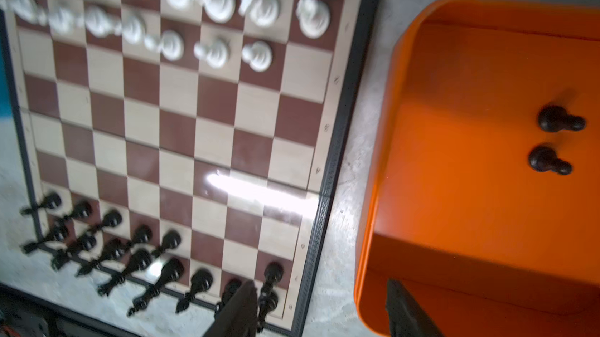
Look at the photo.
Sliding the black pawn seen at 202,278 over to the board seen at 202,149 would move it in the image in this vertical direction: up.
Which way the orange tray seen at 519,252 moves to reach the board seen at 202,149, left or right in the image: left.
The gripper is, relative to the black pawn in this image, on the right.
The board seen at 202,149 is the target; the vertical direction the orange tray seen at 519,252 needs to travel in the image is up.
